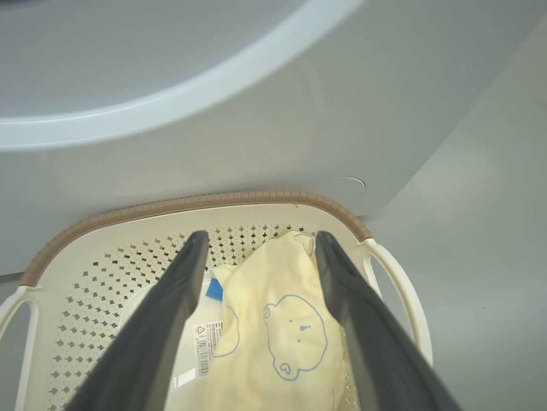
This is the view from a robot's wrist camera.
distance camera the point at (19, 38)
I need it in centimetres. 13.1 centimetres
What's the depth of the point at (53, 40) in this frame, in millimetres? 136 millimetres
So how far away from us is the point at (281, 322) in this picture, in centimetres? 28.6 centimetres
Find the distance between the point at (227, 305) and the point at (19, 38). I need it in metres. 0.302 metres
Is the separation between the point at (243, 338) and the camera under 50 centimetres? yes
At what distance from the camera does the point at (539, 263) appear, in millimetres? 423 millimetres
